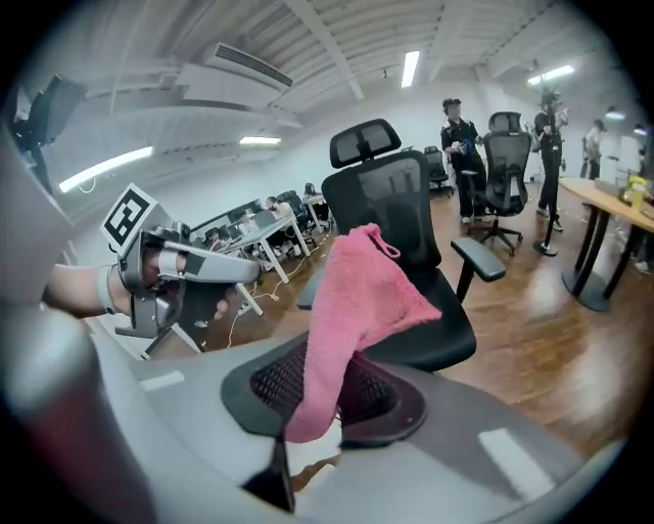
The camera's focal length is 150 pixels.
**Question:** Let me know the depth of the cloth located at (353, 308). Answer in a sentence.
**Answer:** It's about 0.08 m away.

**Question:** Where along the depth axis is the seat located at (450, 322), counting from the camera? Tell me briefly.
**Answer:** 0.38 m from the camera.

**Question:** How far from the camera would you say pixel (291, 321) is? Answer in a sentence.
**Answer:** That's 1.35 m.

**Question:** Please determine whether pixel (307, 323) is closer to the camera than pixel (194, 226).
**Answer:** Yep

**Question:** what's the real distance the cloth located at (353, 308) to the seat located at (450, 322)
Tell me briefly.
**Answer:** About 0.49 m apart.

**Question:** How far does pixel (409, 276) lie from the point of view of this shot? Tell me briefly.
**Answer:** About 0.64 m.

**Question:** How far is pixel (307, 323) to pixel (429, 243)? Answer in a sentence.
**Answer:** My estimate is 1.12 m.

